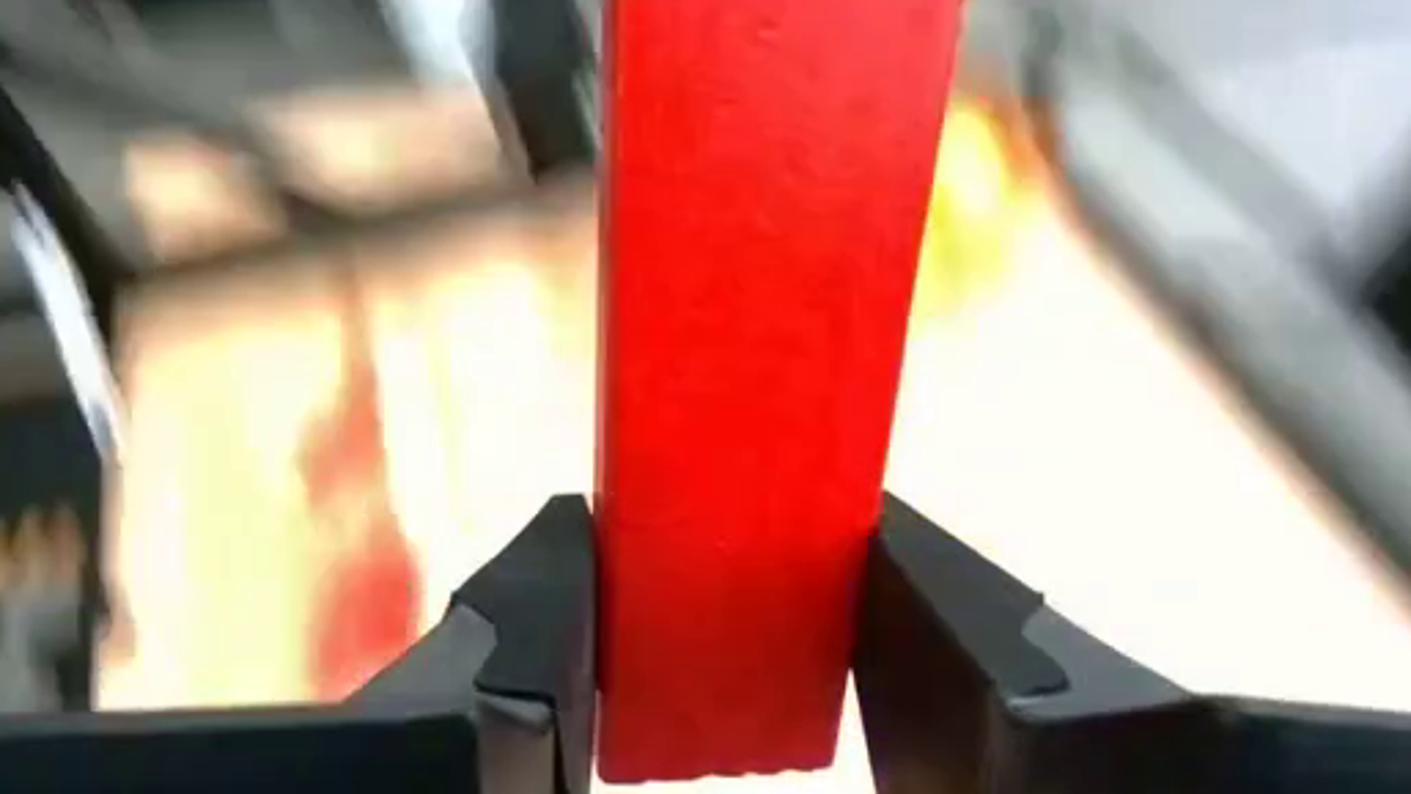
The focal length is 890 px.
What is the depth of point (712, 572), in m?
0.09
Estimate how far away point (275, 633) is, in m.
0.53
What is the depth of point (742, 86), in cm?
7.7
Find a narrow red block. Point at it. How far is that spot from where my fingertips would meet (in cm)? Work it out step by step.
Where the fingertips would meet: pixel (717, 527), depth ≈ 10.9 cm
Narrow red block: pixel (780, 37), depth ≈ 7.6 cm
Forward = object depth - fingertip depth = 7.6 - 10.9 = -3.3 cm
Right of the fingertips ≈ 0.2 cm
Down from the fingertips ≈ -4.8 cm
Straight-line distance = √(forward² + right² + down²) = √((-3.3)² + 0.2² + (-4.8)²) = 5.8 cm
